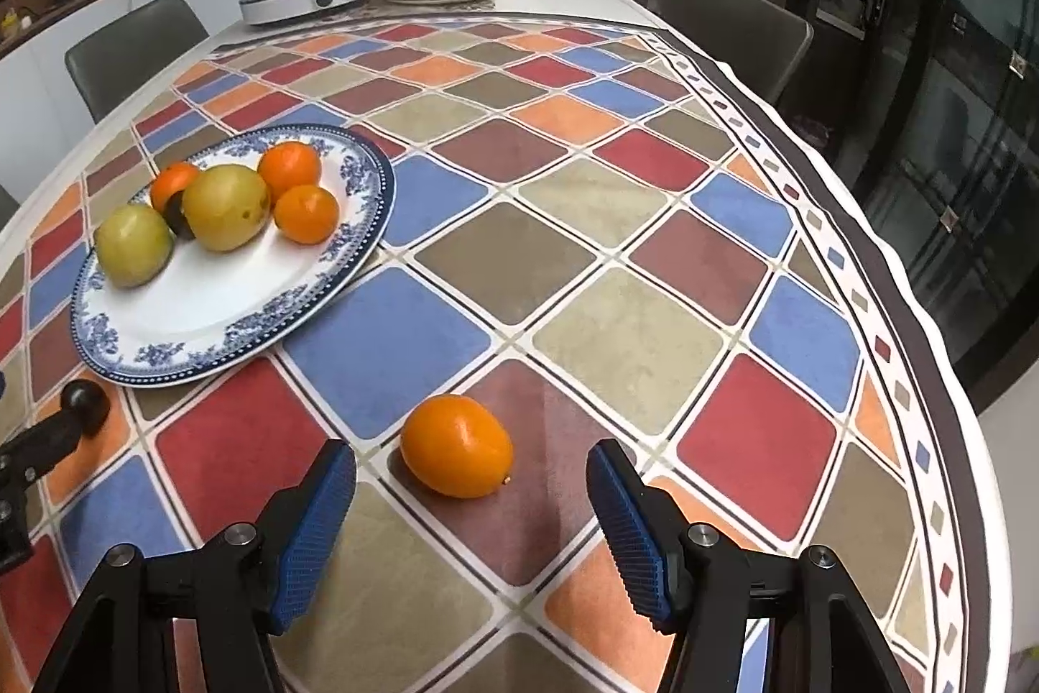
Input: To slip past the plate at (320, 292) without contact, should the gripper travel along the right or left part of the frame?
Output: Right.
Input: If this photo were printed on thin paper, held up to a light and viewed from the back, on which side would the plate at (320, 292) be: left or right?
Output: Right.
